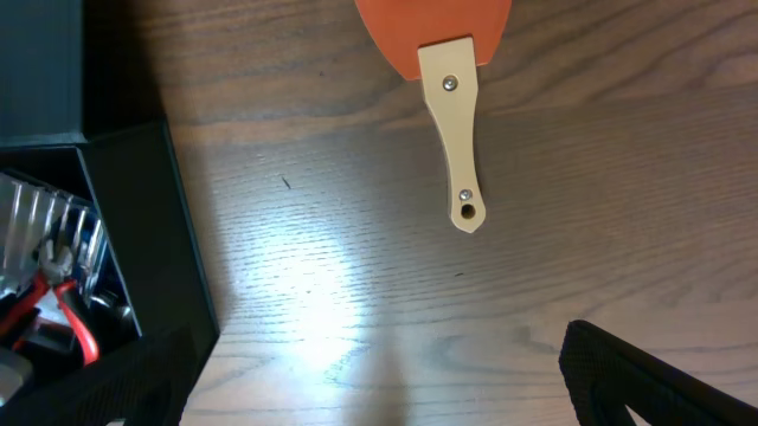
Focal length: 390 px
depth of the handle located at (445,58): 23 cm.
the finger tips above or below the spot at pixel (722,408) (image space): Above.
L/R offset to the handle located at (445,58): Right 4 cm.
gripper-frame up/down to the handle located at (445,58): Up 6 cm.
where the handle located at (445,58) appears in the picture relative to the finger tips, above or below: Above.
